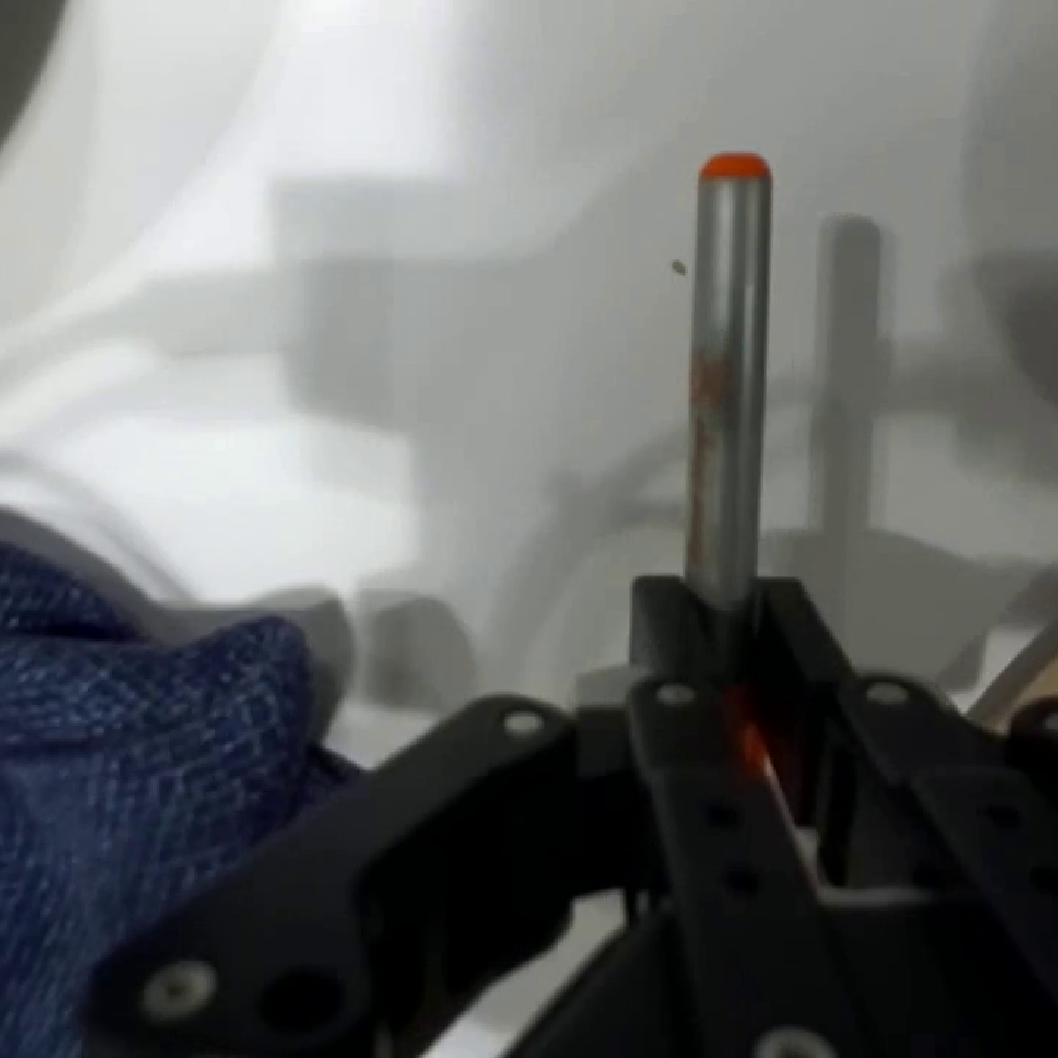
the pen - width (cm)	1
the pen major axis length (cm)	6
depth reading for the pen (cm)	15
